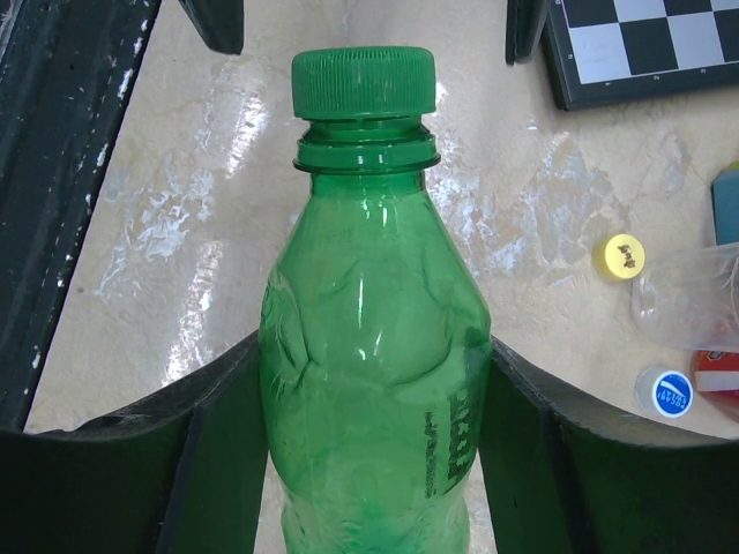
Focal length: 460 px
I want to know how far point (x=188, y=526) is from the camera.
7.5 cm from the camera.

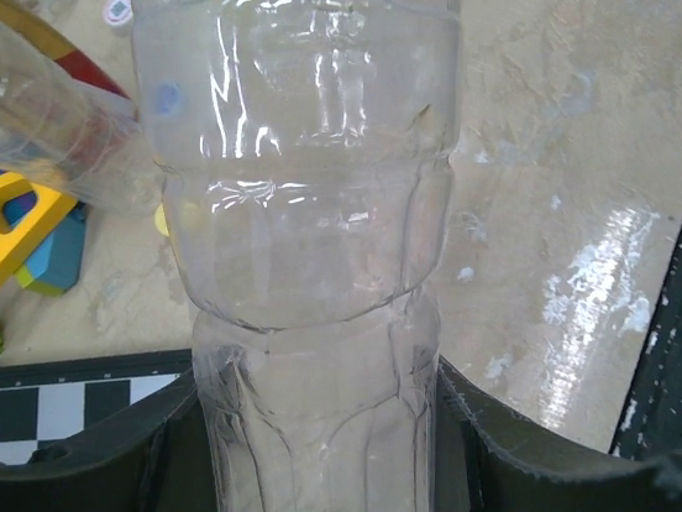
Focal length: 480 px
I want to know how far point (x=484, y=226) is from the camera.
30.2 cm from the camera.

